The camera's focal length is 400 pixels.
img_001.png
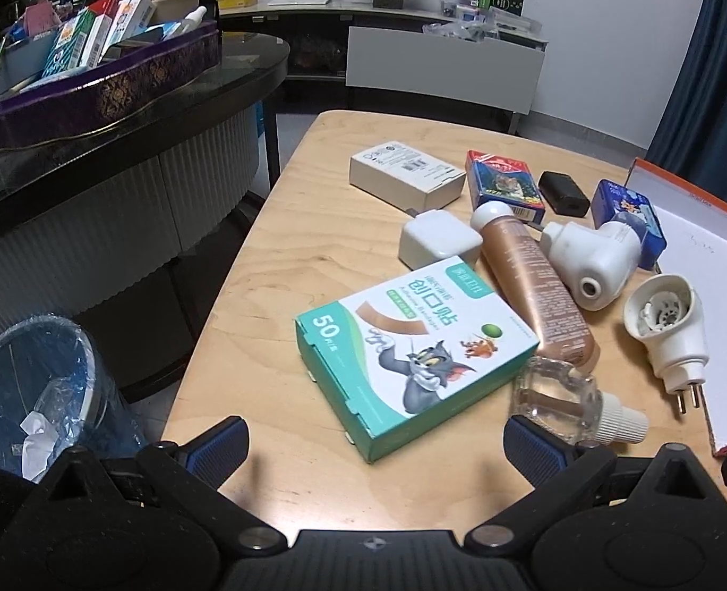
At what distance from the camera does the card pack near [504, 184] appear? 0.311 m
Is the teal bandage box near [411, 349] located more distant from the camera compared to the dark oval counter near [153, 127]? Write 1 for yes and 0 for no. 0
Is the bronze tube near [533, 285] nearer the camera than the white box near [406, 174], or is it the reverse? the bronze tube
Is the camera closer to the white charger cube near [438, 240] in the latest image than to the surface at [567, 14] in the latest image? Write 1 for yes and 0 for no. 1
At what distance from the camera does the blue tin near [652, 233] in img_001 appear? 0.265 m
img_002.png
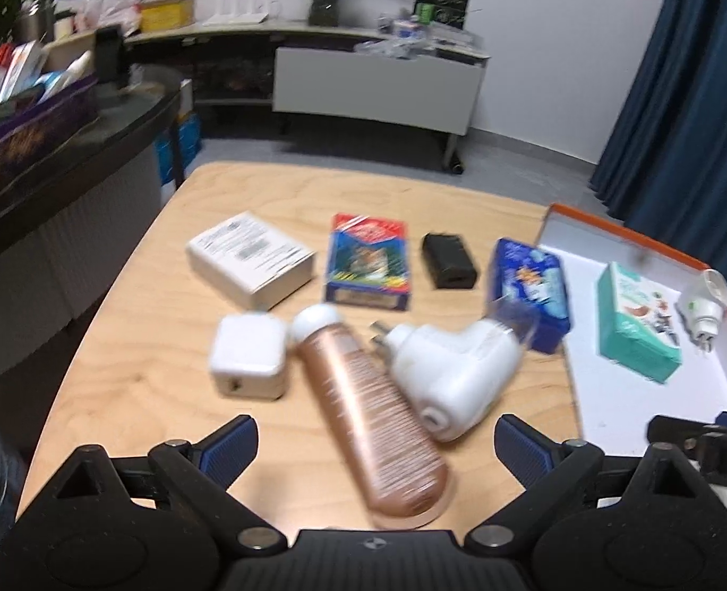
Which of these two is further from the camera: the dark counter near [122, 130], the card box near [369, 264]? the dark counter
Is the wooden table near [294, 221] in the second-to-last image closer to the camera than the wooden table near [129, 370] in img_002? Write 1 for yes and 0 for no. 0
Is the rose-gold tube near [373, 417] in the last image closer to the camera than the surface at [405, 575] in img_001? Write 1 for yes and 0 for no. 0
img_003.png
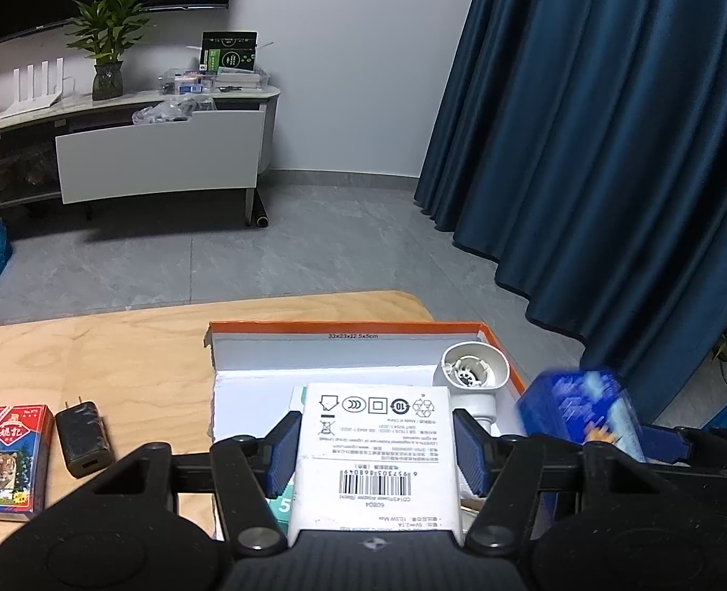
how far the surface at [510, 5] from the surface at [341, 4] 0.607 m
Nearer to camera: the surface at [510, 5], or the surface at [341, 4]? the surface at [510, 5]
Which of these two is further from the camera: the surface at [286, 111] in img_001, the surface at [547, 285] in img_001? the surface at [286, 111] in img_001
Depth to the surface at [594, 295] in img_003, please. 1.025 m
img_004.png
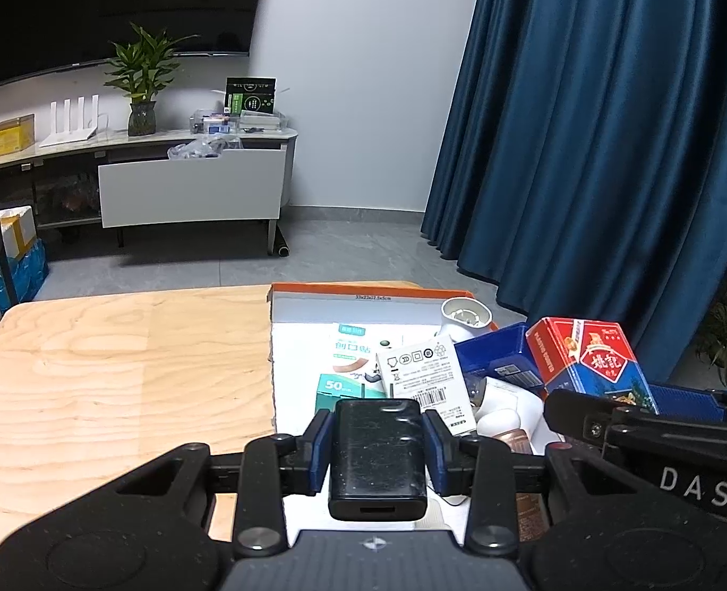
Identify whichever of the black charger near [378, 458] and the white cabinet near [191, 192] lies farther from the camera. the white cabinet
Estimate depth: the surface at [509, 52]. 1.258 m
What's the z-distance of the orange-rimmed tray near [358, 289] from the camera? 0.423 m
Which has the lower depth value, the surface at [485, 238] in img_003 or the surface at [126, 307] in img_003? the surface at [126, 307] in img_003
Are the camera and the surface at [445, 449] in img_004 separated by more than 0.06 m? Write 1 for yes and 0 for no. 1
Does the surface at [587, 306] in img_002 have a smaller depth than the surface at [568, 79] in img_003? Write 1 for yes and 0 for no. 1
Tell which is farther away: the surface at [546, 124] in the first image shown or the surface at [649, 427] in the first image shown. the surface at [546, 124] in the first image shown
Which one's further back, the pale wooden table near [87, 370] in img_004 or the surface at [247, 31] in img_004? the surface at [247, 31] in img_004
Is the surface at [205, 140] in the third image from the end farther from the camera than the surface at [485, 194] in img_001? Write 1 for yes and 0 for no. 1
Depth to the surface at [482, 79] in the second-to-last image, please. 1.220 m
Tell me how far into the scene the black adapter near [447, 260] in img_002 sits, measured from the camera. 0.291 m
